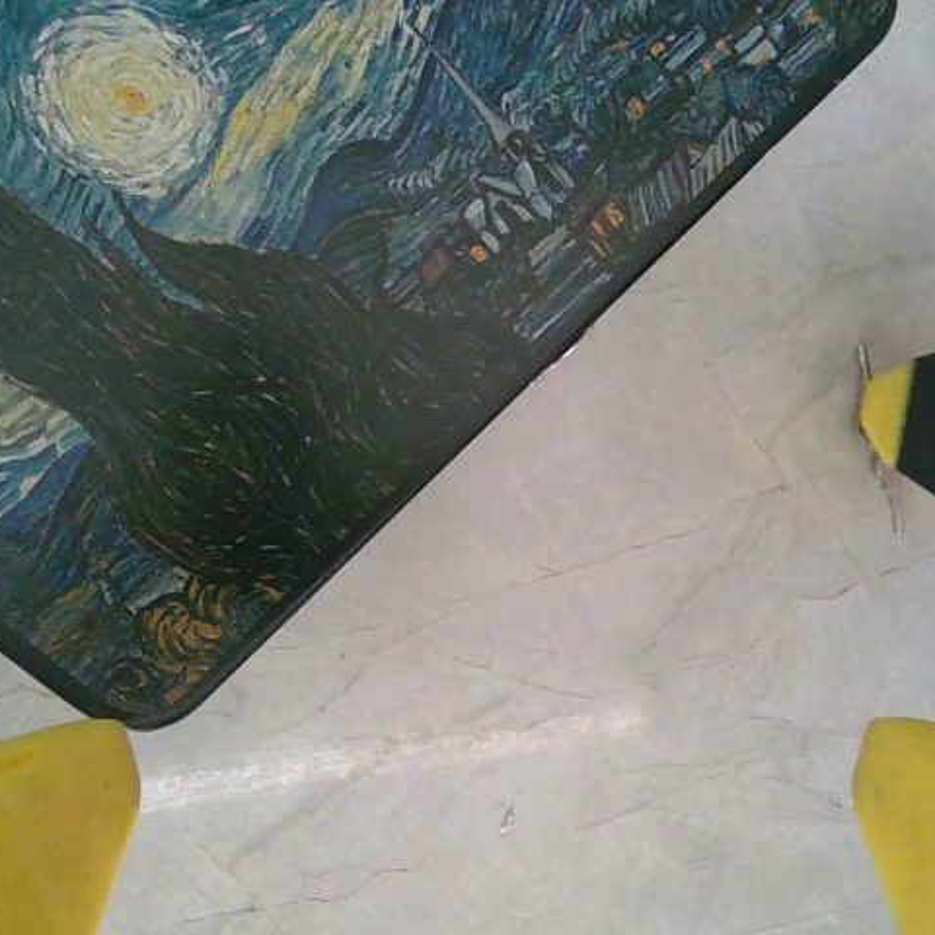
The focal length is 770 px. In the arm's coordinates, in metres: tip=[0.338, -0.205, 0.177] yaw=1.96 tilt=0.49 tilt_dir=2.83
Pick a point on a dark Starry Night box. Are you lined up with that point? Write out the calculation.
Dark Starry Night box: pixel (267, 293)
Where the gripper would land: (329, 542)
Offset right in the picture ≈ -0.021 m
Offset up in the picture ≈ 0.065 m
Picture right, in the arm's axes = (cos(yaw), sin(yaw)) = (cos(1.96), sin(1.96)) = (-0.379, 0.925)
Picture up, in the arm's axes = (-sin(yaw), cos(yaw)) = (-0.925, -0.379)
Move = offset right × picture right + offset up × picture up = -0.021 × (-0.379, 0.925) + 0.065 × (-0.925, -0.379) = (-0.052, -0.044) m
Goal = tip + move = (0.338, -0.205) + (-0.052, -0.044) = (0.286, -0.249) m
Length of the move = √((-0.052)² + (-0.044)²) = 0.068 m
Lined up (within 0.02 m)? 0.068 ≥ 0.02, so no
